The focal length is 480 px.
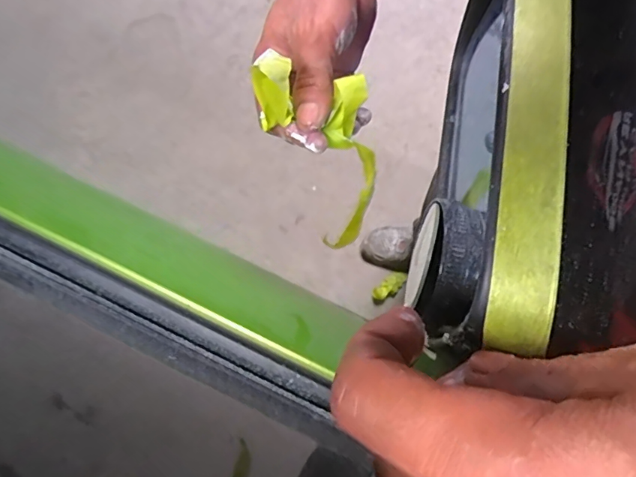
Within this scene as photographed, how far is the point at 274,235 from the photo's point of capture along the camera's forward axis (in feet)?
4.307

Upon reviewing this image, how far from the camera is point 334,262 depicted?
4.141ft

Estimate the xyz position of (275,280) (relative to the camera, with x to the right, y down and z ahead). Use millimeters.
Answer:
(-39, 39, 445)

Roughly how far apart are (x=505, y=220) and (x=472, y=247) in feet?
0.187

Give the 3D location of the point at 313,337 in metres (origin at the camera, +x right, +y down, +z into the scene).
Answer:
(-0.004, 0.091, 0.441)

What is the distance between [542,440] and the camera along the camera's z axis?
0.090m

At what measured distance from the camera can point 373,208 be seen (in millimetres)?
1316

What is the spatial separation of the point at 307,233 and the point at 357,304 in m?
0.238

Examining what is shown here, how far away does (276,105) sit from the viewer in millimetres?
302

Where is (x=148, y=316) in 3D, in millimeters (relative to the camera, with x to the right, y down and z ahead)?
(-101, 47, 290)

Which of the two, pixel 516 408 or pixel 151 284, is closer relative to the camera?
pixel 516 408

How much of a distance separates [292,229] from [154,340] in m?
1.038

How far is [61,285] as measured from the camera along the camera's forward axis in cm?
29.2

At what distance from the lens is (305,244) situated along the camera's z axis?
1.297m

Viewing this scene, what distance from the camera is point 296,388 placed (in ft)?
0.917

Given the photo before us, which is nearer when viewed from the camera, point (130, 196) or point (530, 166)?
point (530, 166)

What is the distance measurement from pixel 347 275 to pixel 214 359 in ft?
3.223

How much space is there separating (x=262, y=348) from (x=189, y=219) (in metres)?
1.088

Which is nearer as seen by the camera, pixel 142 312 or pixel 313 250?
pixel 142 312

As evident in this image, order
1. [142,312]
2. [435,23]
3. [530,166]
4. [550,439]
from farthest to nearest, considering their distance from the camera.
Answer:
[435,23]
[142,312]
[530,166]
[550,439]

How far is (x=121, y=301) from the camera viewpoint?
29.2cm

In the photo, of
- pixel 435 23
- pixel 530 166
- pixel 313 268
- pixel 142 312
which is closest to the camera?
pixel 530 166

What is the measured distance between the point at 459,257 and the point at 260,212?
1166mm
